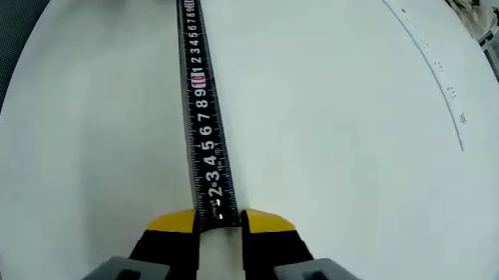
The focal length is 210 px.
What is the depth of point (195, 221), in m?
0.092
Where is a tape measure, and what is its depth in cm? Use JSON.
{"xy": [216, 209], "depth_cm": 11.3}
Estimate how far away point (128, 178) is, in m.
0.137
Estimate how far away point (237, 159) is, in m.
0.143
